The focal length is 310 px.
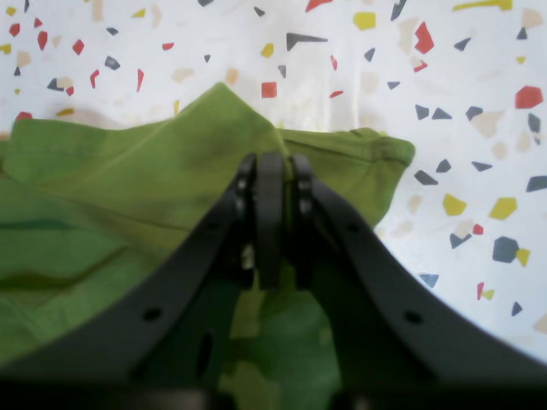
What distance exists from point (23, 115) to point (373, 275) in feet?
0.824

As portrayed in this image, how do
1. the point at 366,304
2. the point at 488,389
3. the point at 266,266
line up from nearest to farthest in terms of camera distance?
the point at 488,389
the point at 366,304
the point at 266,266

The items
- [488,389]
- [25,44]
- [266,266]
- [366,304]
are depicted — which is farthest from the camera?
[25,44]

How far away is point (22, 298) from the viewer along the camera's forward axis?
0.570 ft

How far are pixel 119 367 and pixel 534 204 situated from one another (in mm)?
200

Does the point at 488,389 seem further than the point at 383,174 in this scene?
No

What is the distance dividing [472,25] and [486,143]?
6.3cm

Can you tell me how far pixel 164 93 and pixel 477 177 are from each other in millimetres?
188

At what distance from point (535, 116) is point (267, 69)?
5.79 inches

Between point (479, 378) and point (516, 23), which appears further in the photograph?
point (516, 23)

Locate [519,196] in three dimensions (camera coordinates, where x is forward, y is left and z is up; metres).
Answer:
(0.163, -0.132, 0.005)

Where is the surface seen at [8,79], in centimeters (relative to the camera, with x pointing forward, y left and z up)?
(21.4, 17.9, 8.5)

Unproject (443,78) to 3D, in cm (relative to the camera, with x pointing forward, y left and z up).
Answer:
(16.7, -9.2, 6.9)

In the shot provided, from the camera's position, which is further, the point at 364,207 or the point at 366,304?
the point at 364,207

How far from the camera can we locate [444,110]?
167 millimetres

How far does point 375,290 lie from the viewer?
0.206 feet

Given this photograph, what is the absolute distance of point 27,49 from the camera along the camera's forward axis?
0.691 ft

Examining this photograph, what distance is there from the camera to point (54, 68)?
0.682 feet

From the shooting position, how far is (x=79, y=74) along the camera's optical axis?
0.672 ft

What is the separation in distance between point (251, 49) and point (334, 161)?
3.37 inches

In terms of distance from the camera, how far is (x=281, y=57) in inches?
7.14

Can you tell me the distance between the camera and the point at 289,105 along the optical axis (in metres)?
0.182

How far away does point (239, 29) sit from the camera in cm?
18.5
